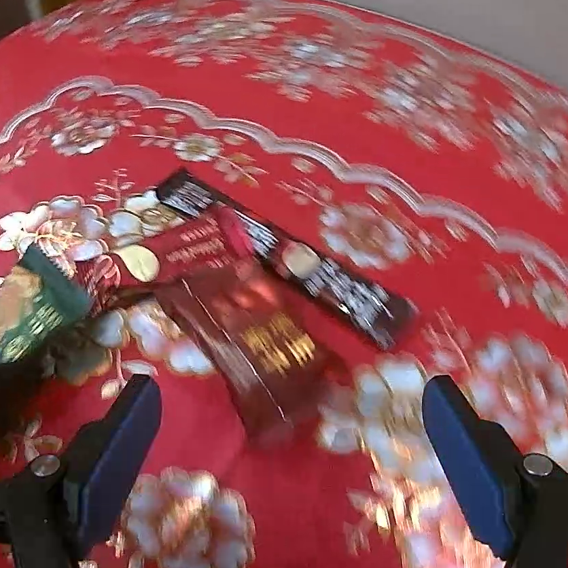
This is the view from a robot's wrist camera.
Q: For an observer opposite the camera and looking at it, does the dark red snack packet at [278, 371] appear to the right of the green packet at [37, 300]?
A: No.
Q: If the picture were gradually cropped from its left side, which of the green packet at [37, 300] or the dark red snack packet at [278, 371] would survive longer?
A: The dark red snack packet.
